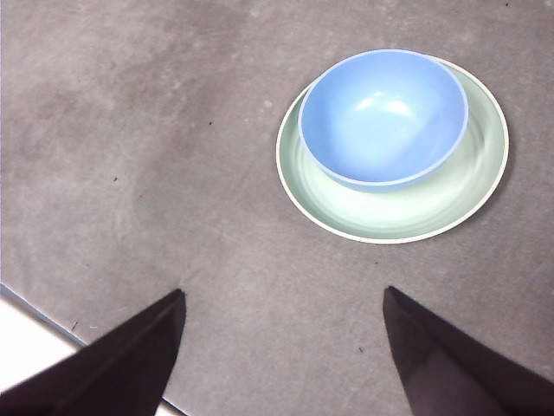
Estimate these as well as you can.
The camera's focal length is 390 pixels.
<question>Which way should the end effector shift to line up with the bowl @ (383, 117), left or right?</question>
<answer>right</answer>
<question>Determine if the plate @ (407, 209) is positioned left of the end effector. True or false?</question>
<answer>False</answer>
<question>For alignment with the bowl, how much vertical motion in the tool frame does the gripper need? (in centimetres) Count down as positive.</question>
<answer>-1.5</answer>
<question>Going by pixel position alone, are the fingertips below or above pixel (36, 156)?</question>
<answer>Below</answer>
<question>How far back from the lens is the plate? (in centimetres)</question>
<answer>33.9</answer>
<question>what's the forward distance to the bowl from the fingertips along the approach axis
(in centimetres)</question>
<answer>28.7</answer>
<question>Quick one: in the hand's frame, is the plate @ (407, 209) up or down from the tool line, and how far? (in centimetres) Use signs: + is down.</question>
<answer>5.3</answer>
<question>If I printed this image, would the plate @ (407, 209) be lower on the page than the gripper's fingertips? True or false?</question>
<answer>False</answer>
